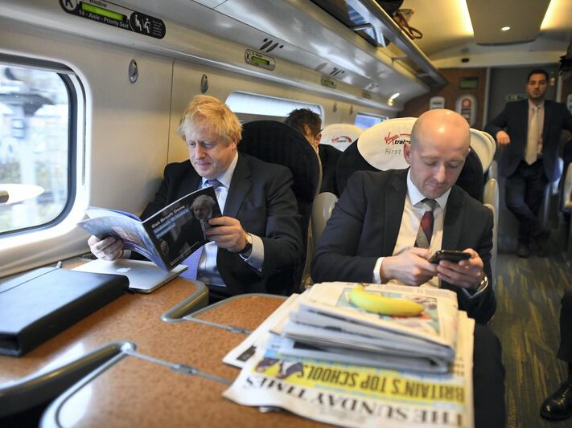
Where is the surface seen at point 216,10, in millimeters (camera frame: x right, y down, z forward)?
(-384, -1115, 2726)

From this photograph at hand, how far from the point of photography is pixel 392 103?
336 inches

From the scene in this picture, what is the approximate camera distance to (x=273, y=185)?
246 centimetres

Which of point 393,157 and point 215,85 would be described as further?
point 215,85

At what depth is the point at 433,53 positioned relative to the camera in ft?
29.2

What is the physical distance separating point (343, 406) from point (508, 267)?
508 centimetres

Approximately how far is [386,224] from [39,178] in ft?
5.43

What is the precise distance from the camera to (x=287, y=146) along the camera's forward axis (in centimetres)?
266

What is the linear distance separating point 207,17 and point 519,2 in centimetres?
395

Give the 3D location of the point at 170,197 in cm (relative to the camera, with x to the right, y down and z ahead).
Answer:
(-63, -9, 268)

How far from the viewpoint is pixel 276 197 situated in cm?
245

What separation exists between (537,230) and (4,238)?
5790 millimetres

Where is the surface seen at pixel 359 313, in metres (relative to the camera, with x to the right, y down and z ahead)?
(0.17, 0.23, 1.18)

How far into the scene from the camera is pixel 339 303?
1.27m

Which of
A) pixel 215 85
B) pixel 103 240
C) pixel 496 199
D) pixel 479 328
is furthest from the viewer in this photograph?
pixel 215 85

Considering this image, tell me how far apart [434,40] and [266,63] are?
515cm

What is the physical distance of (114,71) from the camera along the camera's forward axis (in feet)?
8.11

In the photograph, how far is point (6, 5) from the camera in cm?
173

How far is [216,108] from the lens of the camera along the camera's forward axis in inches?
95.2

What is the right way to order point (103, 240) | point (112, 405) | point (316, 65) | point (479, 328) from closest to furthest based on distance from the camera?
point (112, 405)
point (479, 328)
point (103, 240)
point (316, 65)

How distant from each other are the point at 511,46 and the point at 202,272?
785 cm

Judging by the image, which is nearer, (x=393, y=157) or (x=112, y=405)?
(x=112, y=405)

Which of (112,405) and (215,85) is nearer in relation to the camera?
(112,405)
